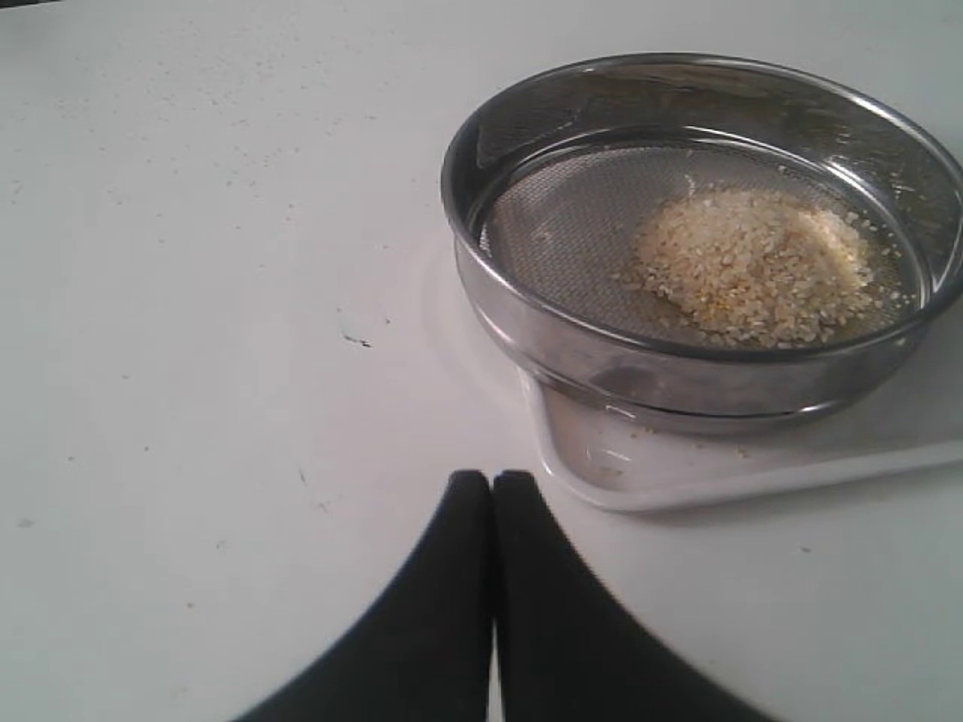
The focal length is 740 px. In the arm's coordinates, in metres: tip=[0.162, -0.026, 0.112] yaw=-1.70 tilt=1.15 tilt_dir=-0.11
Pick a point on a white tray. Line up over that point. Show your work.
White tray: at (707, 468)
Spot straight below the gripper: below the image
Offset right in the image ≈ 0.077 m
Offset up in the image ≈ 0.092 m
Image right, in the arm's axes = (cos(yaw), sin(yaw)) = (cos(-1.70), sin(-1.70)) = (-0.129, -0.992)
Image up, in the arm's axes = (-sin(yaw), cos(yaw)) = (0.992, -0.129)
Move = offset right × image right + offset up × image up = 0.077 × (-0.129, -0.992) + 0.092 × (0.992, -0.129) = (0.081, -0.088) m
Goal = tip + move = (0.162, -0.026) + (0.081, -0.088) = (0.243, -0.114) m
Distance to move = √(0.081² + (-0.088)²) = 0.120 m
Lined up to begin with (within 0.02 m)? 0.120 ≥ 0.02, so no
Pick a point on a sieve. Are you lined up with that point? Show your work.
Sieve: at (602, 354)
Spot straight below the gripper: below the image
Offset right in the image ≈ 0.037 m
Offset up in the image ≈ 0.109 m
Image right, in the arm's axes = (cos(yaw), sin(yaw)) = (cos(-1.70), sin(-1.70)) = (-0.129, -0.992)
Image up, in the arm's axes = (-sin(yaw), cos(yaw)) = (0.992, -0.129)
Move = offset right × image right + offset up × image up = 0.037 × (-0.129, -0.992) + 0.109 × (0.992, -0.129) = (0.103, -0.051) m
Goal = tip + move = (0.162, -0.026) + (0.103, -0.051) = (0.265, -0.077) m
Distance to move = √(0.103² + (-0.051)²) = 0.115 m
Lined up (within 0.02 m)? 0.115 ≥ 0.02, so no
